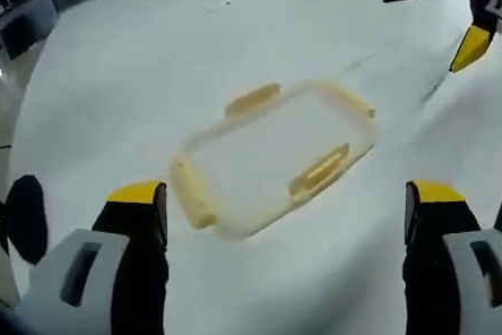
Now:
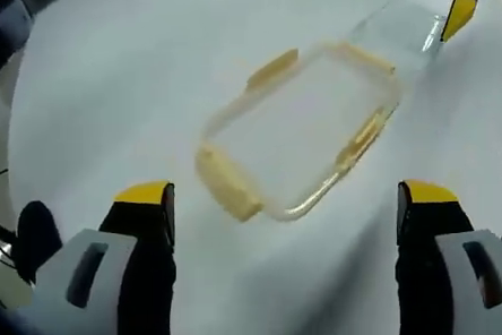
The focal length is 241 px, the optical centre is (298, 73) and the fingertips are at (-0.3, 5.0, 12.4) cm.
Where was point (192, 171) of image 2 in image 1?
[167, 177]
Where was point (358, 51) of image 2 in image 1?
[343, 91]
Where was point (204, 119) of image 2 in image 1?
[185, 135]
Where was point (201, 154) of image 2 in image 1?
[175, 165]
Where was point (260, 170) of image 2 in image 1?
[223, 187]
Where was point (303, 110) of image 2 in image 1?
[275, 140]
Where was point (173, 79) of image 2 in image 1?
[170, 96]
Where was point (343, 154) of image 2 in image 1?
[296, 186]
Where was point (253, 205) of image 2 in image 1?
[206, 216]
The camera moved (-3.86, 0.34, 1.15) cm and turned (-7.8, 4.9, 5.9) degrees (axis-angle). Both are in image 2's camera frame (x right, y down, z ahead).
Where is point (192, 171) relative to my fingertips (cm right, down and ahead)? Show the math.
Match in image 1: (167, 177)
Lens distortion: too large to triangulate
Depth ≈ 16.5 cm
Right of the camera ≈ -8.3 cm
Down from the camera ≈ 7.7 cm
From the fingertips = (right, down, depth) − fingertips = (-8.3, 7.7, 16.5) − (-0.3, 5.0, 12.4) = (-8.0, 2.7, 4.1) cm
Would the fingertips close on that exact spot? no
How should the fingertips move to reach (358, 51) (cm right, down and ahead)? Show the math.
Match in image 1: (343, 91)
Lens distortion: small
Without the rotation = (343, 91) rotated by (7.8, -4.9, -5.9) degrees = (322, 55)
Disparity in x = 322 − 358 = -36 px
Pixels from centre = 322 − 298 = 24 px
Depth = (focal length × move right − pixels from centre × move ahead) / disparity = (241 × (-3.86) − 24 × 1.15) / (-36) = (-930.26 − 27.6) / (-36) = -957.86 / (-36) = 26.6 cm
Right of the camera ≈ 6.9 cm
Down from the camera ≈ -2.5 cm
From the fingertips = (right, down, depth) − fingertips = (6.9, -2.5, 26.6) − (-0.3, 5.0, 12.4) = (7.2, -7.5, 14.2) cm
Would the fingertips close on that exact spot? no
